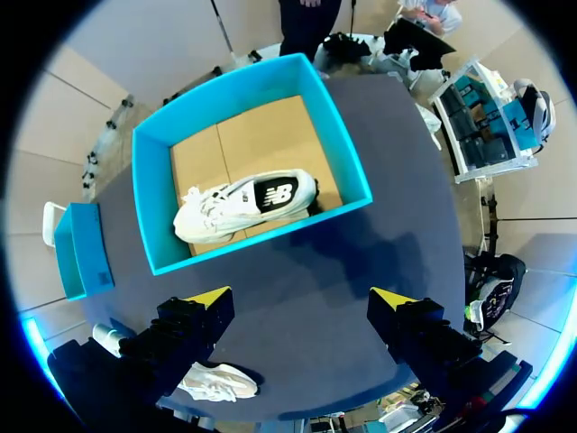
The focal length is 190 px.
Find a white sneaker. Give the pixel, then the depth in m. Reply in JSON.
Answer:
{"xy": [244, 203], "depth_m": 0.274}

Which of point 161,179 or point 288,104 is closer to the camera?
point 161,179

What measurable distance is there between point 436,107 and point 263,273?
1.871 meters

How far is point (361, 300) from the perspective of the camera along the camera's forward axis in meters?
0.389

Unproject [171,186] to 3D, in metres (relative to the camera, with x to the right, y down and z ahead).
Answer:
(-0.305, -0.083, 0.366)

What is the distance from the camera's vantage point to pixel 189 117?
31.0 cm

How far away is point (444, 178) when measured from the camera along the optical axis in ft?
1.297

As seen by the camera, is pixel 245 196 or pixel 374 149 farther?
pixel 374 149

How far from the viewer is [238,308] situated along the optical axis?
15.14 inches

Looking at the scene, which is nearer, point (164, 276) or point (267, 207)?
point (267, 207)

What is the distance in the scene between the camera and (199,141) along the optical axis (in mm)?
377

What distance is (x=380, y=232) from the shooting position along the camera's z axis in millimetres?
390

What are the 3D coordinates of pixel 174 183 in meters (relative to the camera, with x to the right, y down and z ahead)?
(-0.305, -0.092, 0.376)

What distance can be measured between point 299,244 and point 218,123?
341mm

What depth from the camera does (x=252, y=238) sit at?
9.63 inches

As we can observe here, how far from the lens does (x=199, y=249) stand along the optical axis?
37.7cm

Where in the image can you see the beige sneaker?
[217, 382]

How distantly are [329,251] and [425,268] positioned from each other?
0.853 feet

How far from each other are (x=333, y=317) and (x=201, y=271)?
318mm
